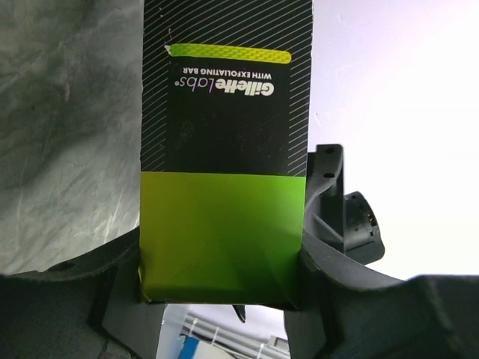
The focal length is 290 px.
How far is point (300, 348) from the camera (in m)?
0.088
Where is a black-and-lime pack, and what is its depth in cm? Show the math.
Location: (227, 63)
Endpoints: (141, 149), (306, 153)
Span in the image = sqrt((306 - 141)^2 + (153 - 149)^2) = 165 px
True span: about 5.2 cm
Depth = focal length * true span / span in the image = 290 * 5.2 / 165 = 9.1 cm
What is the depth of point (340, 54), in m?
0.381
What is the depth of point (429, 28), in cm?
34.5
